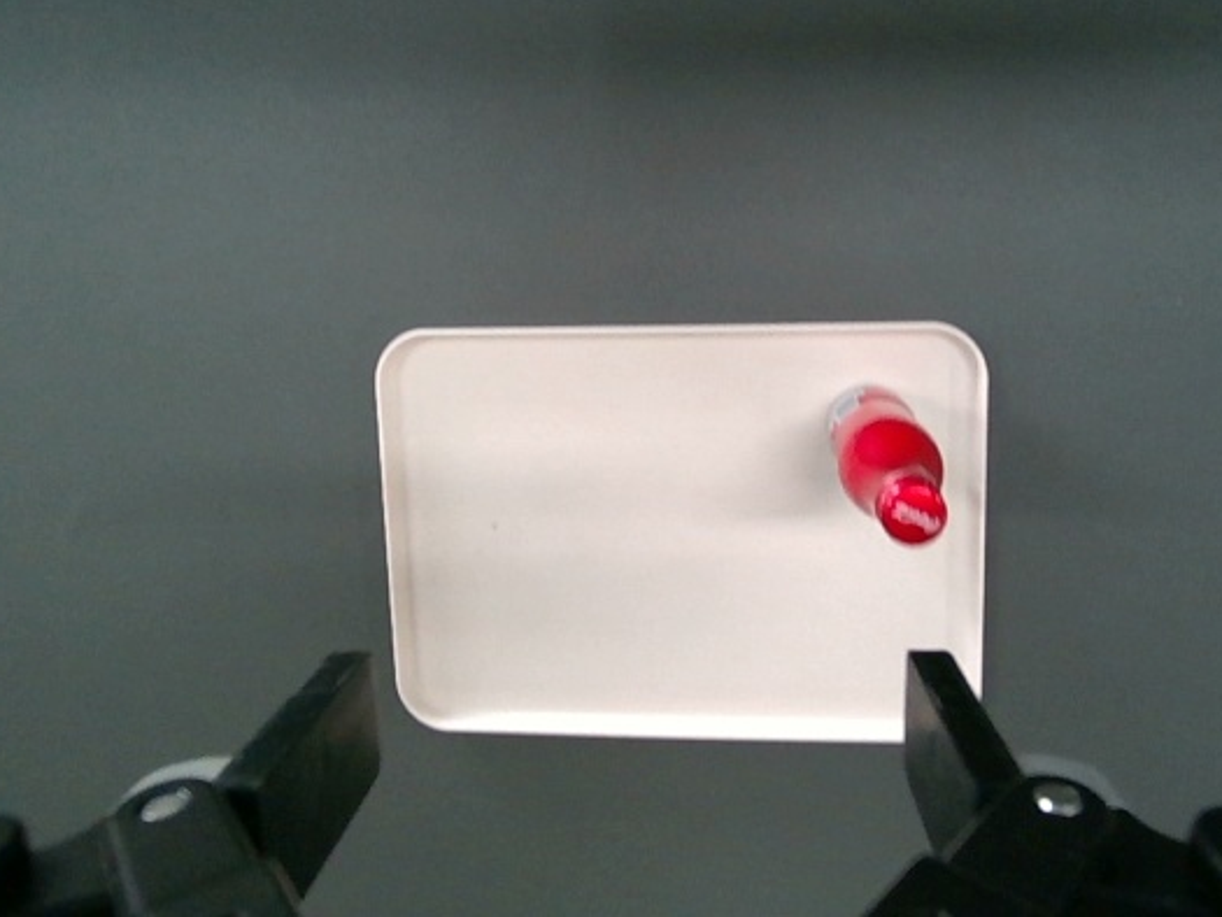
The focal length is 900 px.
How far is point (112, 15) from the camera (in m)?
0.546
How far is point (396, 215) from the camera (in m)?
0.550
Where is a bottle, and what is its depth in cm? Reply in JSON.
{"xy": [892, 468], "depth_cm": 39.4}
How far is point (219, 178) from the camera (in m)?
0.553
